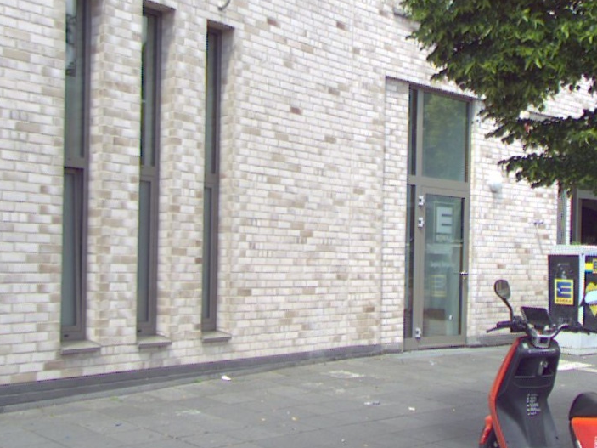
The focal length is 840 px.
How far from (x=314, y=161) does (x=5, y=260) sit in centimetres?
439

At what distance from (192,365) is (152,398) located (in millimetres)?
966

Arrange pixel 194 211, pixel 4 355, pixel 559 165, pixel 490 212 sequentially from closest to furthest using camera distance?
pixel 559 165, pixel 4 355, pixel 194 211, pixel 490 212

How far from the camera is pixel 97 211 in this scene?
25.7ft

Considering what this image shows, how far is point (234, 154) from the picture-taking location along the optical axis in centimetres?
923

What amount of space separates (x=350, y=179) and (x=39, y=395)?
16.6 feet

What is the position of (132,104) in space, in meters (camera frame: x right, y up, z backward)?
(-1.59, 1.10, -8.07)

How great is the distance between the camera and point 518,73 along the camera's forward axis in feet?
17.5

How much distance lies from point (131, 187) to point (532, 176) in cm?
393

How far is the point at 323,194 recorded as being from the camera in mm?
10443

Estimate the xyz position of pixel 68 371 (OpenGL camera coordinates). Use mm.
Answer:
(-2072, -1280, -7452)

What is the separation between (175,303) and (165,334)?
325mm

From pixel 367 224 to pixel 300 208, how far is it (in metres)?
1.35

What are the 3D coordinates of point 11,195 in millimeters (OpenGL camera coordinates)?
(-2434, 230, -7057)

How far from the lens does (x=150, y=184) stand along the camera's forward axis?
8.55m

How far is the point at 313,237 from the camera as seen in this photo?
10294 mm

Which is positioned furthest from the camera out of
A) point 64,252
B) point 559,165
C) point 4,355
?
point 64,252

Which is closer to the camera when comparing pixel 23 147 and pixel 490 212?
pixel 23 147

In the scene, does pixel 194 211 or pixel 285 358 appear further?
pixel 285 358

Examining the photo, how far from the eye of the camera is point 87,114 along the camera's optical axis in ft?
26.0

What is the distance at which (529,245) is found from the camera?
1386 centimetres

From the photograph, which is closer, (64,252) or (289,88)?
(64,252)

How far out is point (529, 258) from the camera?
13.9m
